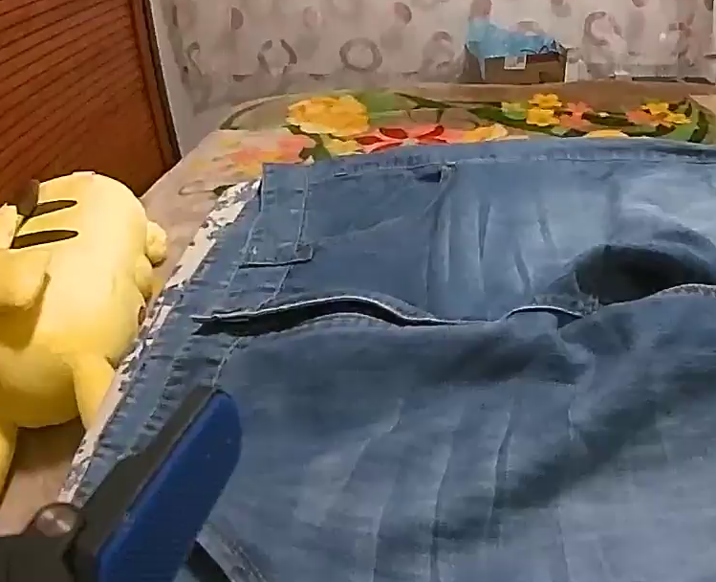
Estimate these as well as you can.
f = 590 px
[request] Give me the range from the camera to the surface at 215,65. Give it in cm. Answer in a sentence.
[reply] The estimated depth of the surface at 215,65 from the camera is 221.8 cm.
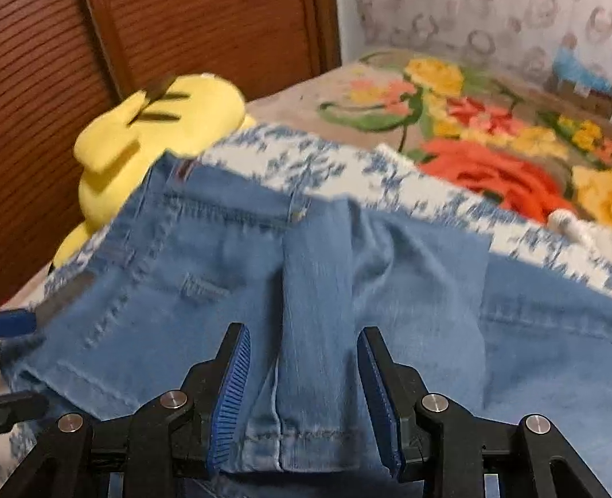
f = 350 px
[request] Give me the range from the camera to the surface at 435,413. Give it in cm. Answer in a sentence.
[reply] The estimated depth of the surface at 435,413 from the camera is 7.4 cm.
